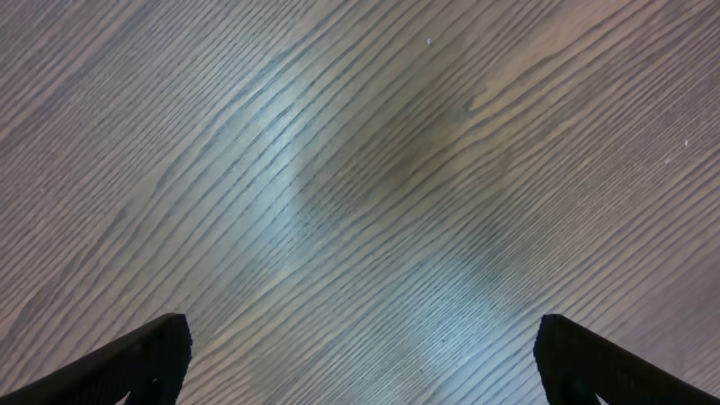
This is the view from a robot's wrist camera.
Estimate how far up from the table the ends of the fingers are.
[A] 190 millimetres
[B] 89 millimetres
A
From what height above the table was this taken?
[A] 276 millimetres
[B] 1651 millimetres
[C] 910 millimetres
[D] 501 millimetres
A
